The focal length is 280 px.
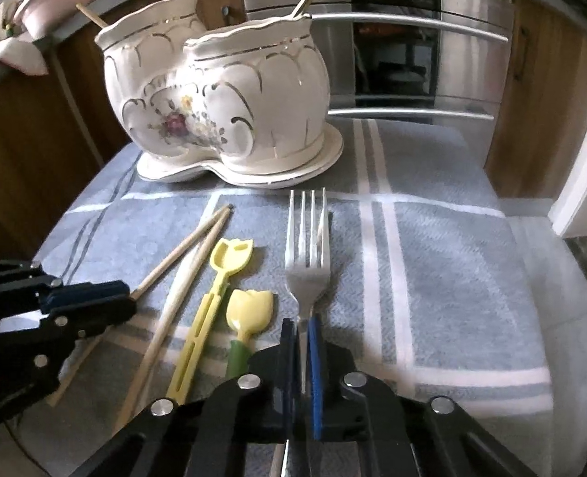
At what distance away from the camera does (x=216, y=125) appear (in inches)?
6.04

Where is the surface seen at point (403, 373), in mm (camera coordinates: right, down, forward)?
(48, 59, 107)

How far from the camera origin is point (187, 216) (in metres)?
0.202

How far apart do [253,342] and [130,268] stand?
110mm

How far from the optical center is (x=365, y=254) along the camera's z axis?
15.5 cm

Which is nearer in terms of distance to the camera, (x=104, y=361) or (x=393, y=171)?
(x=104, y=361)

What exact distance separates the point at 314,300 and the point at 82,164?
0.733 metres

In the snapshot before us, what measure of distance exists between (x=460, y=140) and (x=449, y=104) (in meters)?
0.426

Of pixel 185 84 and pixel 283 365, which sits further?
pixel 185 84

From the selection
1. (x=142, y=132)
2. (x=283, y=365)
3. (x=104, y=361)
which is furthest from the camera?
(x=142, y=132)

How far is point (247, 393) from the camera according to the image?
2.83 inches

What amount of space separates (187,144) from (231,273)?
0.106 meters

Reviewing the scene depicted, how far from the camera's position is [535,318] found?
10.8 cm

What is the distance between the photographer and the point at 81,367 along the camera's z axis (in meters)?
0.124

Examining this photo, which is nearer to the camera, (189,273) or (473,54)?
(189,273)

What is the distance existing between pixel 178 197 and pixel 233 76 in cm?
12.2

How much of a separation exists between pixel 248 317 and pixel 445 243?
0.121m

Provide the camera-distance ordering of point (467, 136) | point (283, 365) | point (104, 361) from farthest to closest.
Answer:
1. point (467, 136)
2. point (104, 361)
3. point (283, 365)

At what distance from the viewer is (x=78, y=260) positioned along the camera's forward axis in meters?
0.189

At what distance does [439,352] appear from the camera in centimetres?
11.0

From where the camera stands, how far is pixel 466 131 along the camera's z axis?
58.2 cm

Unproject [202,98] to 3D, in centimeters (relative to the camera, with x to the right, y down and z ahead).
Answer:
(-5.3, -8.2, 14.3)

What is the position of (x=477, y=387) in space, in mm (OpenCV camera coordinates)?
(83, 66, 94)
